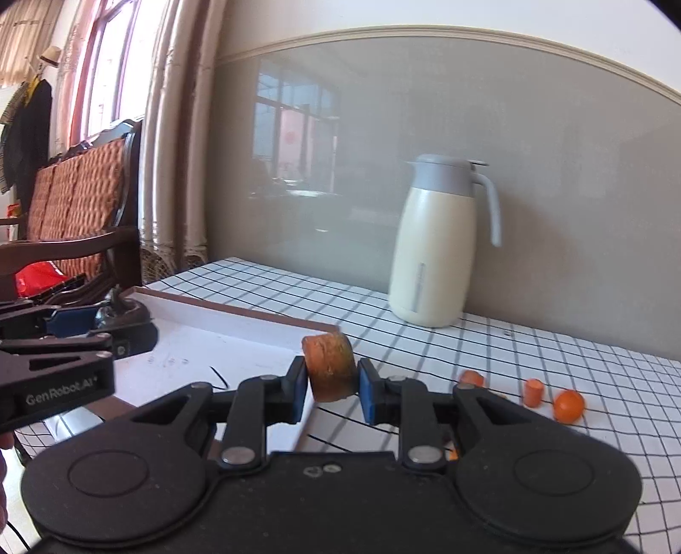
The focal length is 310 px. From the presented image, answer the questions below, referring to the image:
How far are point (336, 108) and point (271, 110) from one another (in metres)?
0.172

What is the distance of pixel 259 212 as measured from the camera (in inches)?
29.42

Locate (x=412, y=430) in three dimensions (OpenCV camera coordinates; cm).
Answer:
(1.8, 3.3, 6.7)

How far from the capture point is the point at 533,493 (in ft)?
0.130

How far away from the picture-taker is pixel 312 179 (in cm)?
66.7

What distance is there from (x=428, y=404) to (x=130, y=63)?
5.937 feet

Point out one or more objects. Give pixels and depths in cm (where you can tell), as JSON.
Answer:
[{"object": "jug", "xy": [434, 252], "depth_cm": 46.3}, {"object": "window", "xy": [102, 77]}, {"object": "white tray", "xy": [238, 337], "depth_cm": 41.7}]

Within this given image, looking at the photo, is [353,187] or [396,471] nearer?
[396,471]

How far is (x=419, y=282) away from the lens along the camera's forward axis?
1.582 ft

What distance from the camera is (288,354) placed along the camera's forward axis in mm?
397

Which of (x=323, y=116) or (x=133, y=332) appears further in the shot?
(x=323, y=116)

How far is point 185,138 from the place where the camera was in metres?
0.678

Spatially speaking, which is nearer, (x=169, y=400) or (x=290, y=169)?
(x=169, y=400)

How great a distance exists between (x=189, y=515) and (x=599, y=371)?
57.8 centimetres

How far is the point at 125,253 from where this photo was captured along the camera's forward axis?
77.7 centimetres

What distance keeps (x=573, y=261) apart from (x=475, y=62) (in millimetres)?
422

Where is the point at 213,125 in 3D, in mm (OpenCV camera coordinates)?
(-331, -454, 746)

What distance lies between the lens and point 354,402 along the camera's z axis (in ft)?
1.071
